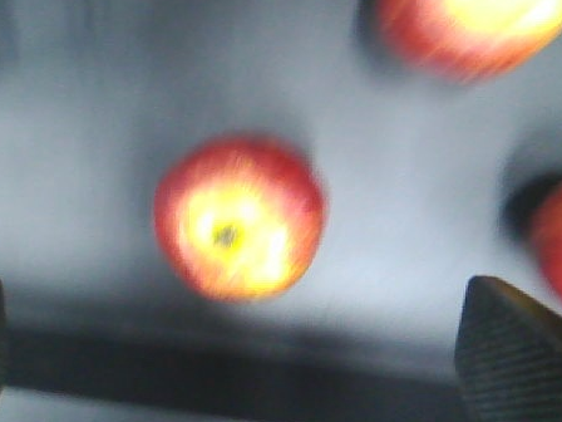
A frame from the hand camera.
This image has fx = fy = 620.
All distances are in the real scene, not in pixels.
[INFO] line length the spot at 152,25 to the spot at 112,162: 7.1 centimetres
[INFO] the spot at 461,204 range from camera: 31.0 centimetres
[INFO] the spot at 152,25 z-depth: 29.9 centimetres
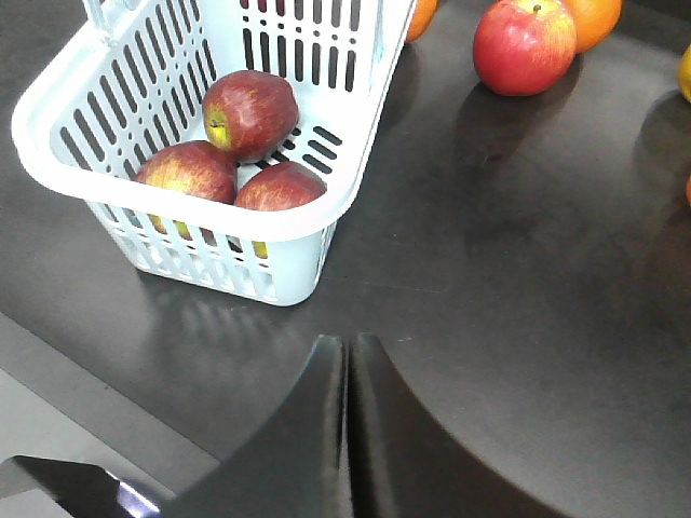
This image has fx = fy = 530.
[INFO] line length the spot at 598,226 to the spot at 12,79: 55.7 centimetres
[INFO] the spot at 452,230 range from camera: 45.4 centimetres
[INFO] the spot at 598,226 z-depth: 46.9 centimetres
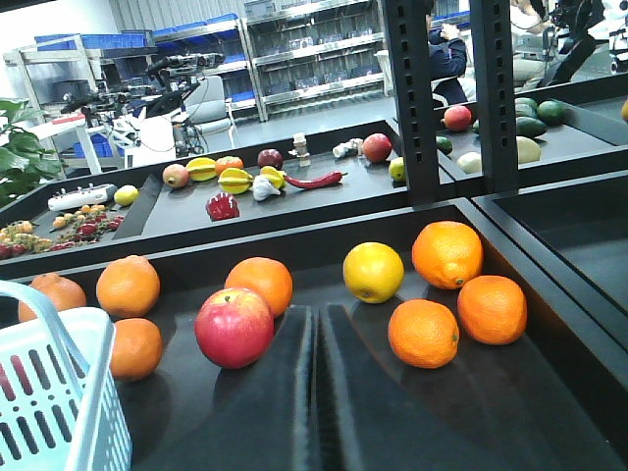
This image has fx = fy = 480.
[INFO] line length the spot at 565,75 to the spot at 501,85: 191.3 centimetres
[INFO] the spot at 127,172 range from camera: 157.3 centimetres
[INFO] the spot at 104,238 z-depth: 118.9 centimetres
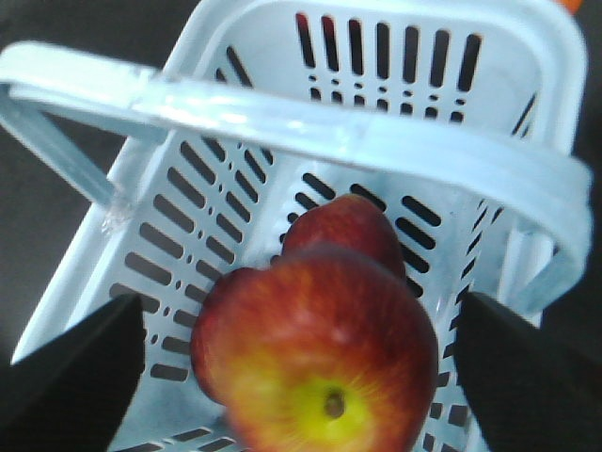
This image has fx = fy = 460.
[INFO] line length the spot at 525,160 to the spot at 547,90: 11.4 centimetres
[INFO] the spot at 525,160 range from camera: 10.3 centimetres
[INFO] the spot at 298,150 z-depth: 11.3 centimetres
